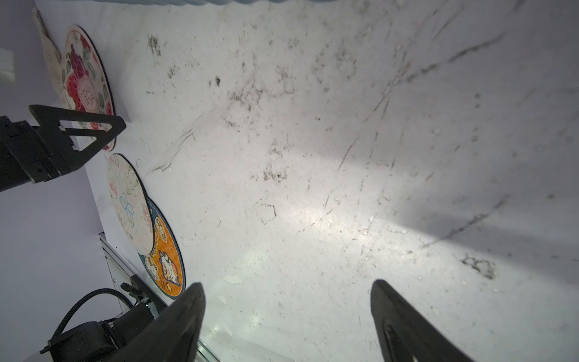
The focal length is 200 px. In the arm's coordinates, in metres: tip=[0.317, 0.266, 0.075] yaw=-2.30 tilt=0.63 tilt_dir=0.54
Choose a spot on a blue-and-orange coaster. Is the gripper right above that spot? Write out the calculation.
Blue-and-orange coaster: pixel (163, 261)
Where the gripper would land: (336, 235)
Offset right in the picture ≈ -0.281 m
Offset up in the picture ≈ -0.143 m
Picture right, in the arm's axes = (cos(yaw), sin(yaw)) = (cos(-2.30), sin(-2.30)) = (-0.666, -0.746)
Picture up, in the arm's axes = (-sin(yaw), cos(yaw)) = (0.746, -0.666)
Move = offset right * picture right + offset up * picture up = -0.281 * (-0.666, -0.746) + (-0.143) * (0.746, -0.666) = (0.080, 0.305) m
New position = tip + move = (0.317, 0.266) + (0.080, 0.305) = (0.397, 0.571) m
Length of the move = sqrt(0.080^2 + 0.305^2) = 0.315 m
Lined up (within 0.02 m)? 0.315 >= 0.02, so no
